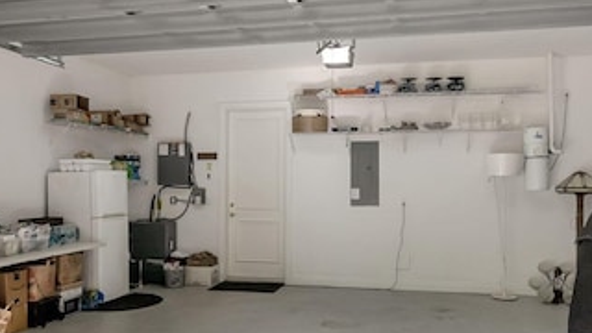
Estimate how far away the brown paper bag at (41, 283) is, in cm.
508.6
